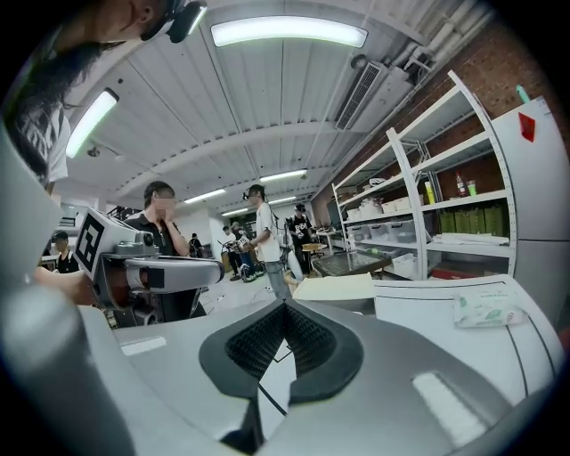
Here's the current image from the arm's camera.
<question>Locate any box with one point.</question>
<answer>343,289</answer>
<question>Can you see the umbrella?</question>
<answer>No.</answer>
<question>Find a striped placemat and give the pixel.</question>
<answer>Can't see any striped placemat.</answer>
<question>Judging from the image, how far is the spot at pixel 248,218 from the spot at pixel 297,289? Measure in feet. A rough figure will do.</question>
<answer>18</answer>
